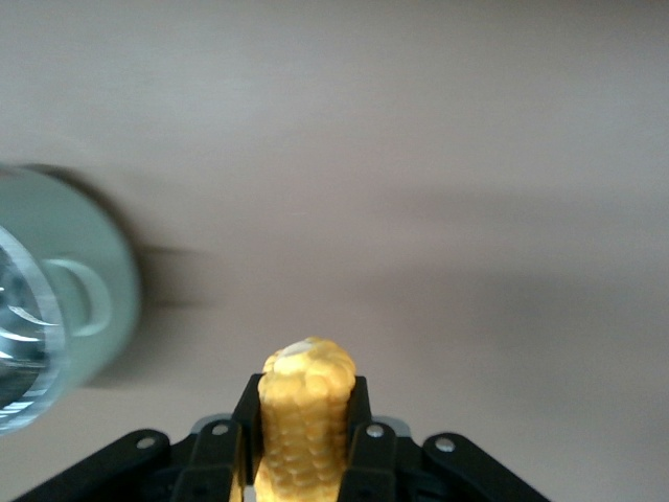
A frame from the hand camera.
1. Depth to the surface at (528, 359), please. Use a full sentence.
The surface at (528, 359) sits 0.450 m from the camera.
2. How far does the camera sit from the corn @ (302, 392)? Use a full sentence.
The estimated depth of the corn @ (302, 392) from the camera is 0.131 m.
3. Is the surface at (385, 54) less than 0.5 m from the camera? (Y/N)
Y
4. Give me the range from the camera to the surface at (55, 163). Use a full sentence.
The surface at (55, 163) is at a depth of 0.432 m.
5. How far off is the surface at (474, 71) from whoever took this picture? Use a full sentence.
The depth of the surface at (474, 71) is 0.377 m.
